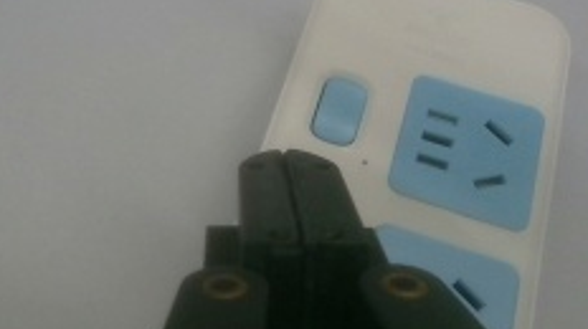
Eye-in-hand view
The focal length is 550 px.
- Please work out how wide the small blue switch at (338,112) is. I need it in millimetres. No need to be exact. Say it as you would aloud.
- eleven millimetres
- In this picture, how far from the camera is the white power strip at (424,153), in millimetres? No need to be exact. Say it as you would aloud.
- one hundred thirty-six millimetres
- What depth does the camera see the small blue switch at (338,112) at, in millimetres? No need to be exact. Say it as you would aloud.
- one hundred forty millimetres
